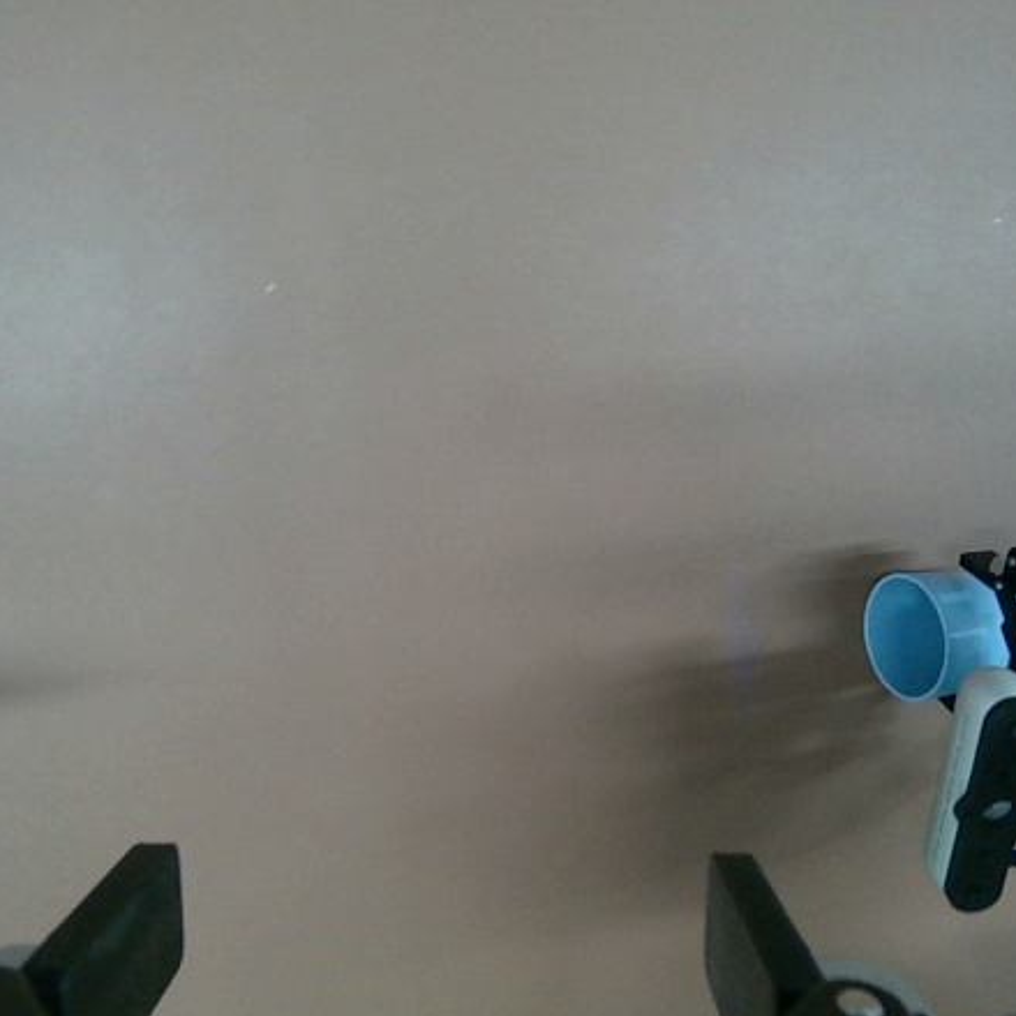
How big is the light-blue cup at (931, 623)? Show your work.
True span ≈ 6.4 cm
Opposite edges: (922, 572), (945, 693)
Span in the image = √((945 - 922)² + (693 - 572)²) = 123 px
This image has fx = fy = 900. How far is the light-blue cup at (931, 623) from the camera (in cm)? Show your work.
Distance = focal length × true span / span in the image = 900 × 6.4 / 123 = 46.8 cm
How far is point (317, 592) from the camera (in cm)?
53.5
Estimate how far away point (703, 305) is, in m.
0.53
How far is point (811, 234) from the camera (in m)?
0.52
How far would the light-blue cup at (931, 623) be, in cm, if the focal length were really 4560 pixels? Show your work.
Distance = focal length × true span / span in the image = 4560 × 6.4 / 123 = 237.3 cm
